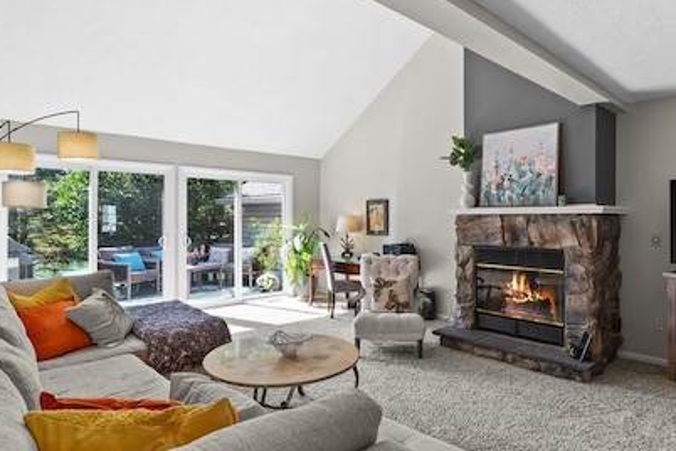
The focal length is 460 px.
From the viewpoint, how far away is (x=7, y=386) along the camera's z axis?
1.29 metres

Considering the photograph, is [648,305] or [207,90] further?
[207,90]

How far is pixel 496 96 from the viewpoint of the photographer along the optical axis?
4.56 m

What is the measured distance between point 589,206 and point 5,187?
14.5 feet

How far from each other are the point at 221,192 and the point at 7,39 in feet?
10.3

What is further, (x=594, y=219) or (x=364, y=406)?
(x=594, y=219)

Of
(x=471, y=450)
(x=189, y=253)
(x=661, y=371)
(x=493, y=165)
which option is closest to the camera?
(x=471, y=450)

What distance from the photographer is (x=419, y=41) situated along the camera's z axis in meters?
5.91

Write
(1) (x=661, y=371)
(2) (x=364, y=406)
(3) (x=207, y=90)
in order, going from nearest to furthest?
1. (2) (x=364, y=406)
2. (1) (x=661, y=371)
3. (3) (x=207, y=90)

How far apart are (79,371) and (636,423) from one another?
3.28 metres

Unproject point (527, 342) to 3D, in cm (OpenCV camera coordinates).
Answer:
(173, 106, 406)

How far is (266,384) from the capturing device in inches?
92.4

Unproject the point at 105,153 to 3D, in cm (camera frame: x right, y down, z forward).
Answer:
(-272, -84, 557)

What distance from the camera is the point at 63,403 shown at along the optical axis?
1382 mm

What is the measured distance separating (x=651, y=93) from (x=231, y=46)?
3.95 metres

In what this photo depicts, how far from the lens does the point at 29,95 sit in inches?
185

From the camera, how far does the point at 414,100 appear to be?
6.11 m

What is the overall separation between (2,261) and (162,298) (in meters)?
1.75

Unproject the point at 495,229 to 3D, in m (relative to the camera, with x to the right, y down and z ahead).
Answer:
(1.53, 0.04, 4.33)

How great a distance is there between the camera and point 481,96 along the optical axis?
4.70 metres

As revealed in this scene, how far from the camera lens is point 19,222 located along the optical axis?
17.1ft

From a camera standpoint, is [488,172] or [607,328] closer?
[607,328]

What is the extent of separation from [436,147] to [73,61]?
158 inches
